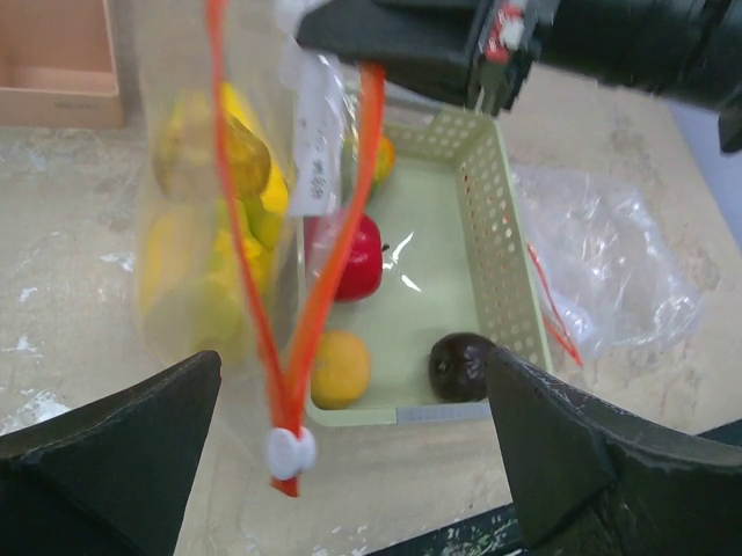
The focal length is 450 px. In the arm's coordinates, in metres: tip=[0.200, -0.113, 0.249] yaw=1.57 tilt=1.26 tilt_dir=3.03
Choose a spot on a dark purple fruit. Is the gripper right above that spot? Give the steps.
Dark purple fruit: pixel (457, 359)
Where the gripper would land: (262, 427)
Error right in the picture ≈ 0.151 m
Error up in the picture ≈ 0.055 m
Picture right, in the arm's axes = (cos(yaw), sin(yaw)) = (cos(1.57), sin(1.57)) = (0.001, 1.000)
Picture up, in the arm's axes = (-sin(yaw), cos(yaw)) = (-1.000, 0.001)
Move = error right × picture right + error up × picture up = 0.151 × (0.001, 1.000) + 0.055 × (-1.000, 0.001) = (-0.055, 0.151) m
Target = tip + move = (0.200, -0.113) + (-0.055, 0.151) = (0.145, 0.038) m
Distance to move = √((-0.055)² + 0.151²) = 0.161 m
Lined up (within 0.02 m)? 0.161 ≥ 0.02, so no
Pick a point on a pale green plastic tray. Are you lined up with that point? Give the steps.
Pale green plastic tray: pixel (457, 277)
Where the gripper would land: (262, 427)
Error right in the picture ≈ 0.184 m
Error up in the picture ≈ 0.155 m
Picture right, in the arm's axes = (cos(yaw), sin(yaw)) = (cos(1.57), sin(1.57)) = (0.001, 1.000)
Picture up, in the arm's axes = (-sin(yaw), cos(yaw)) = (-1.000, 0.001)
Move = error right × picture right + error up × picture up = 0.184 × (0.001, 1.000) + 0.155 × (-1.000, 0.001) = (-0.155, 0.184) m
Target = tip + move = (0.200, -0.113) + (-0.155, 0.184) = (0.045, 0.071) m
Distance to move = √((-0.155)² + 0.184²) = 0.241 m
Lined up (within 0.02 m)? 0.241 ≥ 0.02, so no
